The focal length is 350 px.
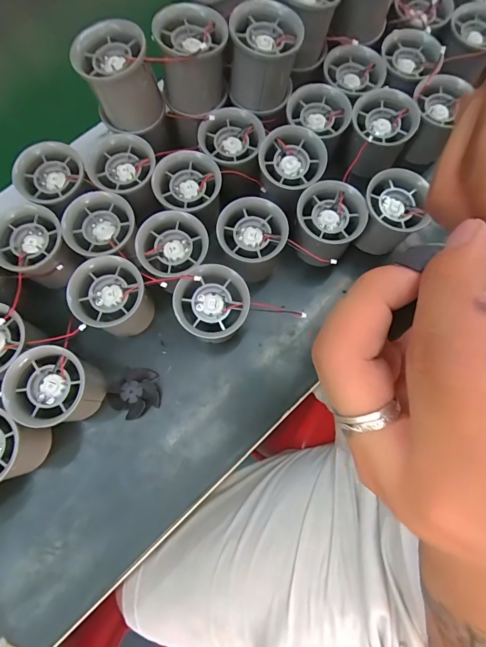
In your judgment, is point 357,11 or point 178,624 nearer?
point 357,11

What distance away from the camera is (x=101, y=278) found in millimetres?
276

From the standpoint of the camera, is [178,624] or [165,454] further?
[178,624]

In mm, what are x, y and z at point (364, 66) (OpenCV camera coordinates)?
(114, -240, 330)

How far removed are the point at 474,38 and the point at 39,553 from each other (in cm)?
59.5

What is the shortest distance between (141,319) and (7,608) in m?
0.236

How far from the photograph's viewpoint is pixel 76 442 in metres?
0.289

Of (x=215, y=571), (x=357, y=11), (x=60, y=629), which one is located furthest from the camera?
(x=215, y=571)

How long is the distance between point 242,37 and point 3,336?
29.2cm

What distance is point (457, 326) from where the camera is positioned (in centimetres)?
9.2

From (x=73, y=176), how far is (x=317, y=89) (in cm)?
22.6

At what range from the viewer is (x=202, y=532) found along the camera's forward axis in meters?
0.412

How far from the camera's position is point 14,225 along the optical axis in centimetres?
28.7

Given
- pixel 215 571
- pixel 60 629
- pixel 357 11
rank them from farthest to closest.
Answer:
pixel 215 571 > pixel 357 11 > pixel 60 629

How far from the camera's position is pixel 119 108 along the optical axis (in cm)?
28.5

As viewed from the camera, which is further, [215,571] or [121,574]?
[215,571]

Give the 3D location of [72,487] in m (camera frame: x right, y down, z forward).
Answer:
(-0.135, 0.130, 0.281)

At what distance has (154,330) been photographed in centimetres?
31.2

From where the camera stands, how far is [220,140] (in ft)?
1.037

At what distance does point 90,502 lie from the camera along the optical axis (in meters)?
0.278

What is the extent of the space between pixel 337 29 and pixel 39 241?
325mm

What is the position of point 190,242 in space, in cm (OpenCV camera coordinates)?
(-4.2, -6.6, 28.6)

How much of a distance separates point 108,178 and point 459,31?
0.365 meters
